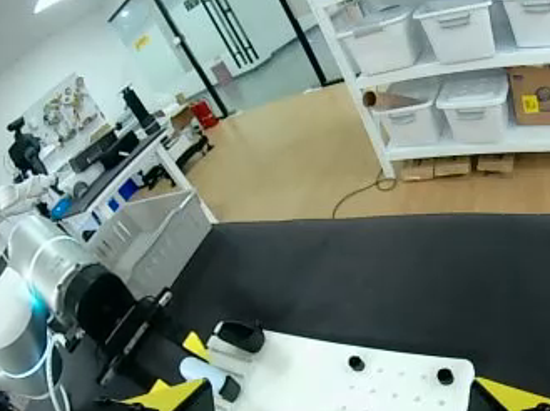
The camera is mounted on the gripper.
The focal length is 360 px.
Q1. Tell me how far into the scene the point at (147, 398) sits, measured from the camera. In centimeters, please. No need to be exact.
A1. approx. 9 centimeters

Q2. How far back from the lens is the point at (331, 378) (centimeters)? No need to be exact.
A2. approx. 28 centimeters

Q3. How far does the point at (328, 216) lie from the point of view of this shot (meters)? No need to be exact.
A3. approx. 1.84 meters

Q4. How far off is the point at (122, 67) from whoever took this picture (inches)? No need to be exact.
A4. approx. 184 inches

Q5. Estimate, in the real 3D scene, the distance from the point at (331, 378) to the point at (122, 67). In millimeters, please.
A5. approx. 5466 millimeters

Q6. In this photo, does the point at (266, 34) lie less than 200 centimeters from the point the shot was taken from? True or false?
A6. false

